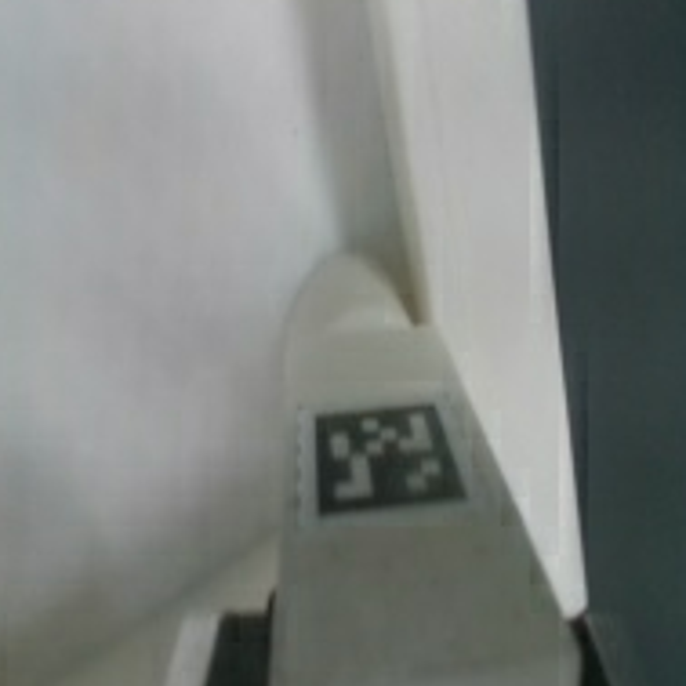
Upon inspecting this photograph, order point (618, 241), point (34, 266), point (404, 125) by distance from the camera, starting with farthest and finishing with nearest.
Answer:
point (618, 241) → point (34, 266) → point (404, 125)

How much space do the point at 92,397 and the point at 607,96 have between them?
13.8cm

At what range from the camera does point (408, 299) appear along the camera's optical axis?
0.486 feet

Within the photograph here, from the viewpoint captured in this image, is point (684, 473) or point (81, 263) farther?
point (684, 473)

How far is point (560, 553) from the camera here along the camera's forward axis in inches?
5.55

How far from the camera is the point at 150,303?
0.141 metres

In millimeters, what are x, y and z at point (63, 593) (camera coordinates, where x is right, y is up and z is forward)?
(-73, -37, 152)

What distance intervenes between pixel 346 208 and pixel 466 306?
1.39 inches

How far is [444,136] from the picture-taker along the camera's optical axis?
117 mm

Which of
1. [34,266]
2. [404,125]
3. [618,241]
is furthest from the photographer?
[618,241]

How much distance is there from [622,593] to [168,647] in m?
0.137

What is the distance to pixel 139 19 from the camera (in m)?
0.129

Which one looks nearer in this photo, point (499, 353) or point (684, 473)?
point (499, 353)

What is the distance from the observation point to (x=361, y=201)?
0.471 ft

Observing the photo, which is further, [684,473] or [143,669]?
[684,473]

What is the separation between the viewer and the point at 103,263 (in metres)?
0.138

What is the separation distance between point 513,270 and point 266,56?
0.063m

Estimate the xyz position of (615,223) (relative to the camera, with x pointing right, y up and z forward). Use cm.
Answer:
(7.5, 1.9, 15.6)

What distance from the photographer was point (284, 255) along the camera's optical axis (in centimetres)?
14.3

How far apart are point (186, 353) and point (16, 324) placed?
0.127ft

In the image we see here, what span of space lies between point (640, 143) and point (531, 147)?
0.172 ft

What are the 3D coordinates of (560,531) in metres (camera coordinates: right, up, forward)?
(0.054, -0.026, 0.140)

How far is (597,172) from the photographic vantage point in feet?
0.499
